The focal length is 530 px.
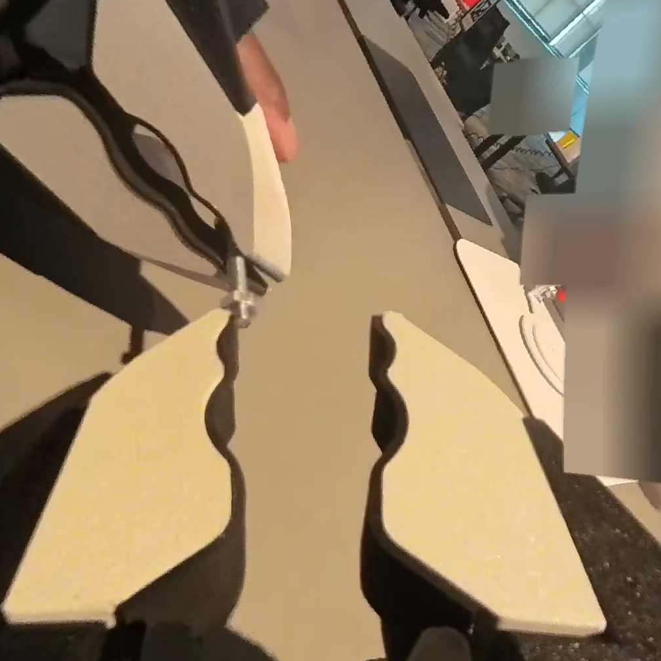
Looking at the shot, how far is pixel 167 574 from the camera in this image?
0.06 metres

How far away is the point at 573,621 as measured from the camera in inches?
2.41

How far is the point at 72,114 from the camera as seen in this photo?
0.14 meters

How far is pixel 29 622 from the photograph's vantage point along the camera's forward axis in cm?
5.7

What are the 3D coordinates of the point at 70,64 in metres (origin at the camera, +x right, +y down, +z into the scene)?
(-0.074, -0.074, 0.149)

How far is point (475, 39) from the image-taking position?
13.520 feet

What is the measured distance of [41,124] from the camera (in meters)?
0.14

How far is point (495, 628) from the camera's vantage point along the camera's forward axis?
61mm

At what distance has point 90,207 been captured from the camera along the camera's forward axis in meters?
0.16

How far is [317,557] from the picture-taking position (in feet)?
0.65
